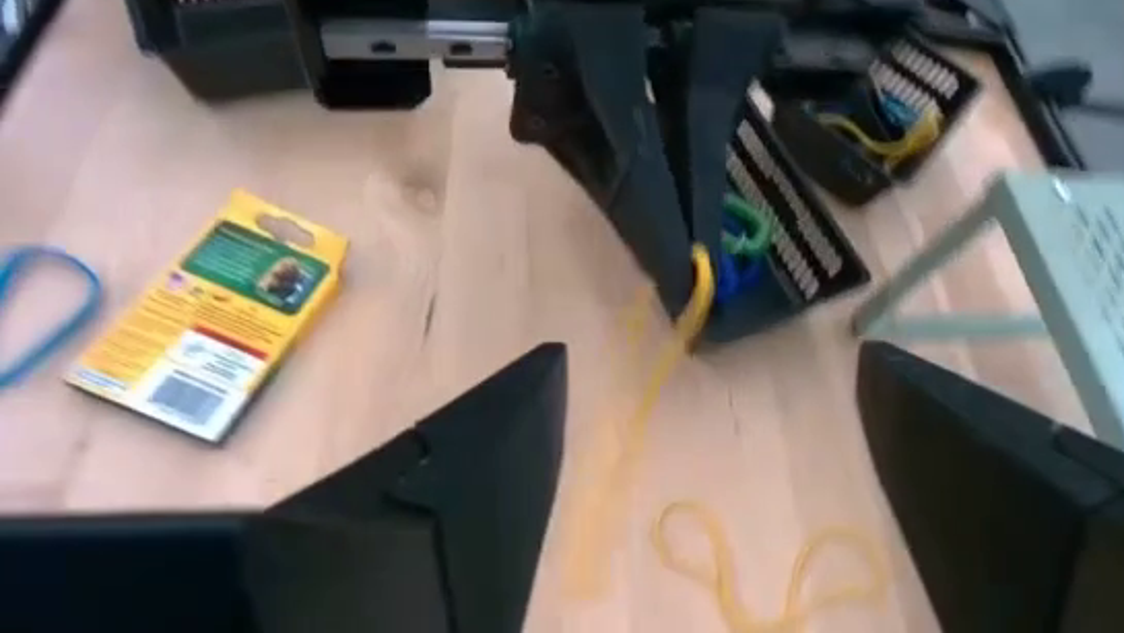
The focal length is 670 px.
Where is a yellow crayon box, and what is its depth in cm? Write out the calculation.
Pixel: (180, 363)
Edge pixels: (140, 412), (294, 215)
Size in pixels = √((294 - 140)² + (412 - 215)²) = 250 px
Actual size ≈ 11.3 cm
Depth = focal length · actual size / size in pixels = 670 · 11.3 / 250 = 30.3 cm
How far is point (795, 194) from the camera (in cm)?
40.8
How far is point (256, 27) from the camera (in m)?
0.428
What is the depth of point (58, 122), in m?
0.365
